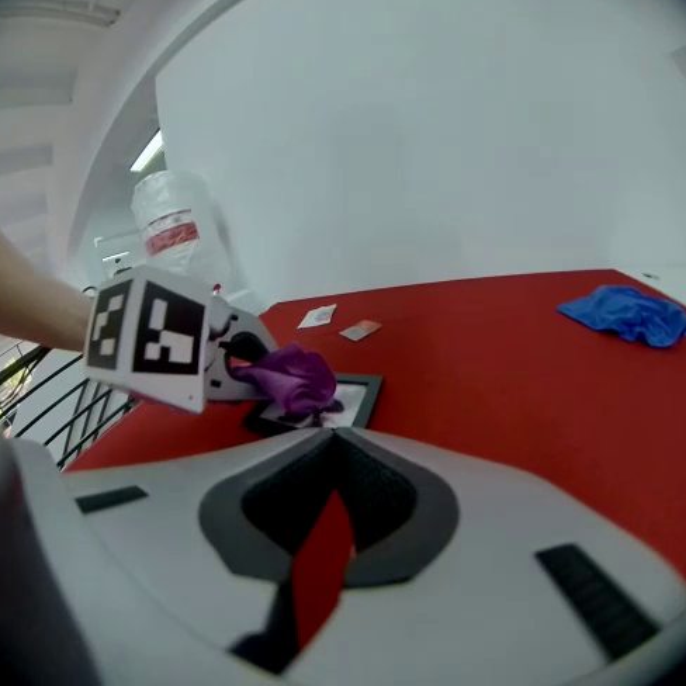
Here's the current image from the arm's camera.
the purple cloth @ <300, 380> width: 5.9 centimetres
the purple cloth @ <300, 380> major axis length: 9.3 centimetres
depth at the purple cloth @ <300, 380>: 21.0 centimetres
